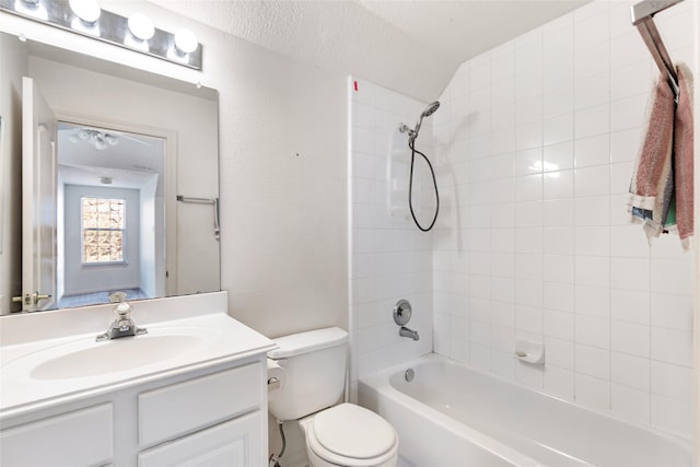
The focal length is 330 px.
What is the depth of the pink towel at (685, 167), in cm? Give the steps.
Edge pixels: (684, 64), (683, 245)
Physical size ≈ 38.2 cm
Size in pixels = √((684 − 683)² + (245 − 64)²) = 181 px
Distance from the camera = focal length × physical size / size in pixels = 330 × 38.2 / 181 = 69.6 cm
